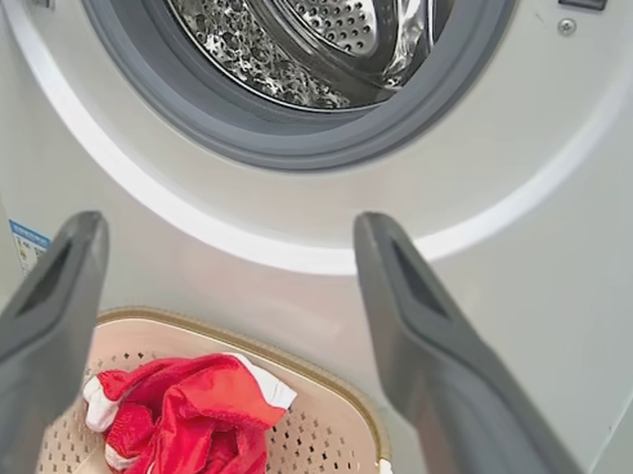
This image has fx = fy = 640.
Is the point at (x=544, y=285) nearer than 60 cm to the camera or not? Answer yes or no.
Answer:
yes
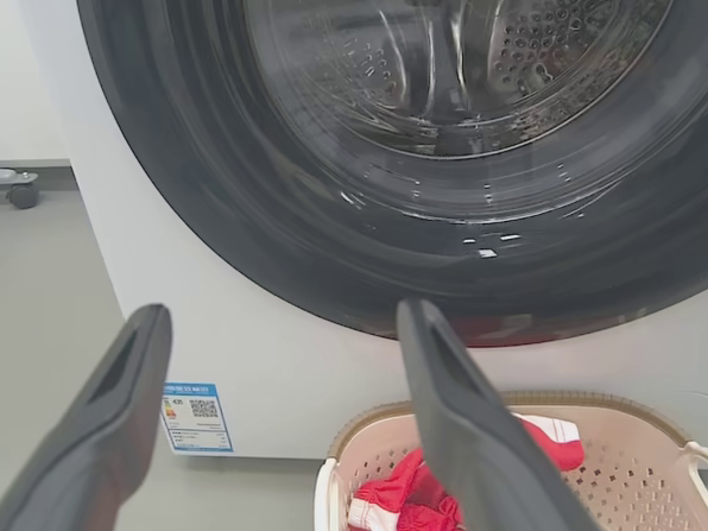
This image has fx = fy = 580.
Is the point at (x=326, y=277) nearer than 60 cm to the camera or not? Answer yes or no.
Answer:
yes
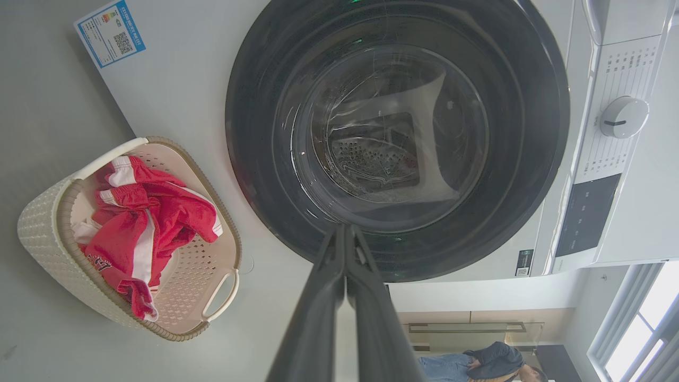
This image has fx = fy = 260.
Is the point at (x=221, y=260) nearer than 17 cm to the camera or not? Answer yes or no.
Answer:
no
